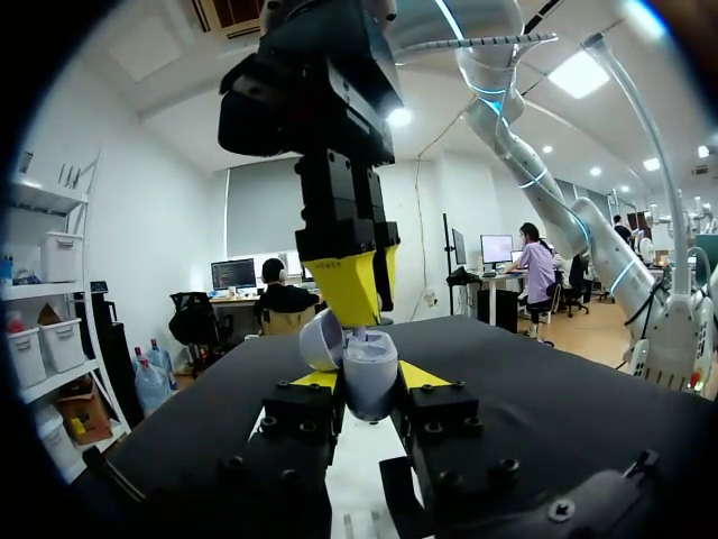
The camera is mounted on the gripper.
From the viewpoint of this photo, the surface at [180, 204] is 6.5 ft away.
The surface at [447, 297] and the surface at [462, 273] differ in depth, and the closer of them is the surface at [462, 273].
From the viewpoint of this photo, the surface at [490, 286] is 7.3 ft away.
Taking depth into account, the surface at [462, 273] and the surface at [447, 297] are 3.1 ft apart.
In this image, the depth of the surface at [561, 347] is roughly 5.2 ft.
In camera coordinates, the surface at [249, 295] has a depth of 7.6 ft.
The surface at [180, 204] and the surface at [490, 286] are 11.7 ft apart.
